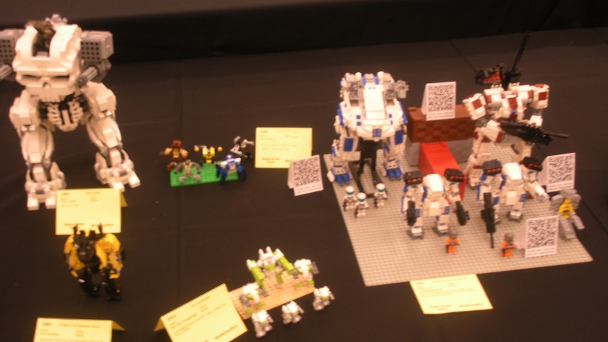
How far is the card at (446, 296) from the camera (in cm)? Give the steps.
Edge pixels: (416, 298), (484, 291)
Actual size ≈ 10.6 cm
Size in the image = √((484 - 416)² + (298 - 291)²) = 68 px
Focal length ≈ 700 px
Depth = focal length · actual size / size in the image = 700 · 10.6 / 68 = 109.1 cm
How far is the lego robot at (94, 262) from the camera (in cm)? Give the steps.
Edge pixels: (98, 226), (98, 296)
Actual size ≈ 10.7 cm
Size in the image = 296 - 226 = 70 px
Depth = focal length · actual size / size in the image = 700 · 10.7 / 70 = 107.0 cm
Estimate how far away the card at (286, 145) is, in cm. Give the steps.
Edge pixels: (254, 147), (312, 147)
Actual size ≈ 11.3 cm
Size in the image = 312 - 254 = 58 px
Depth = focal length · actual size / size in the image = 700 · 11.3 / 58 = 136.4 cm
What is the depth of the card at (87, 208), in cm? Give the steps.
Edge pixels: (55, 211), (120, 211)
Actual size ≈ 11.4 cm
Size in the image = 120 - 55 = 65 px
Depth = focal length · actual size / size in the image = 700 · 11.4 / 65 = 122.8 cm
